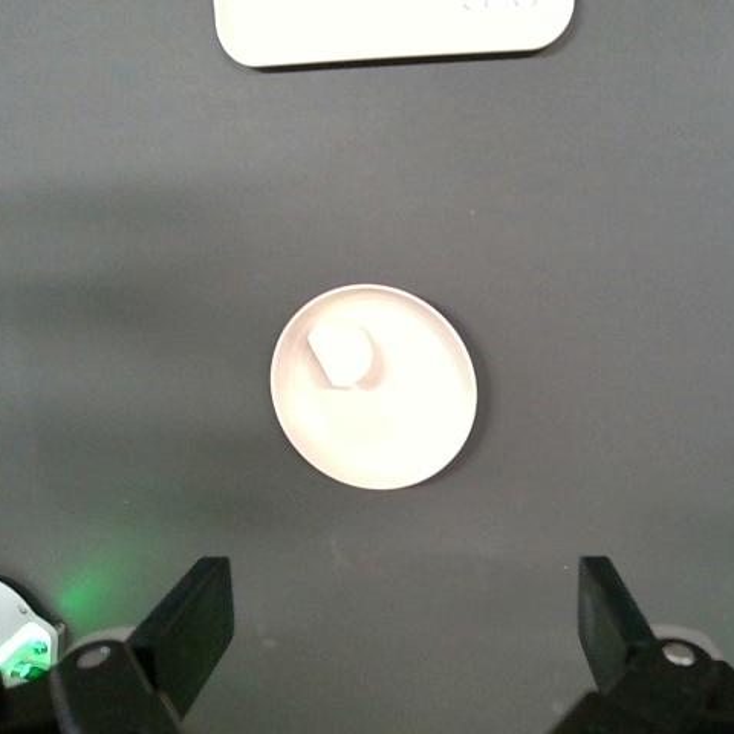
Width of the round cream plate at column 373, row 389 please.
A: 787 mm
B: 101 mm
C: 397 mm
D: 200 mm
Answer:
D
